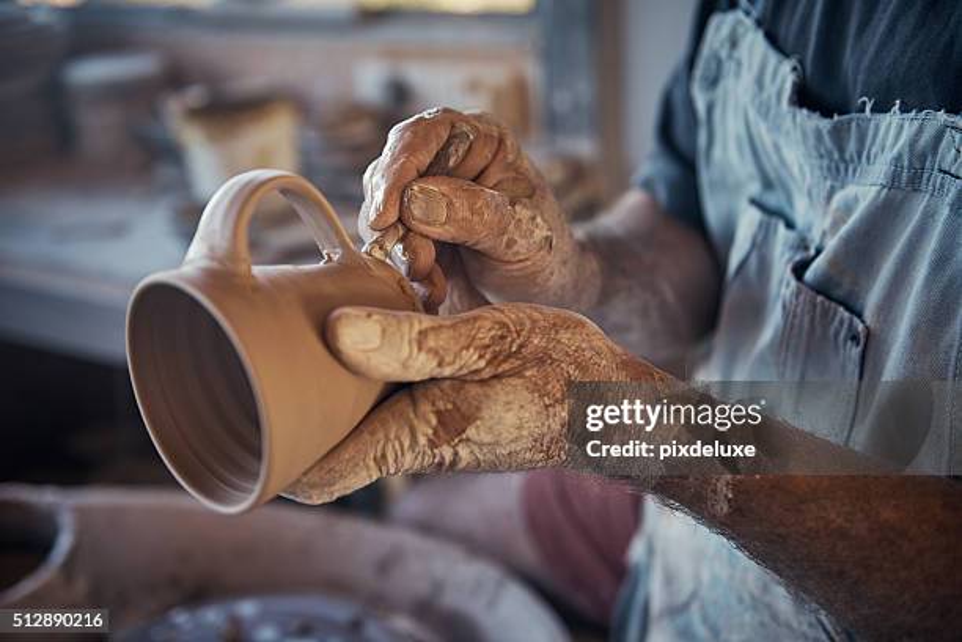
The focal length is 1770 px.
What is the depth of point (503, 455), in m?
0.64
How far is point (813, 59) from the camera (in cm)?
74.0
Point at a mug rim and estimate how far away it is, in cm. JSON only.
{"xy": [250, 376], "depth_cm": 59.1}
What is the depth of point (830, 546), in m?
0.66
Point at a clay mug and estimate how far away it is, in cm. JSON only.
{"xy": [250, 350], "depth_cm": 58.8}
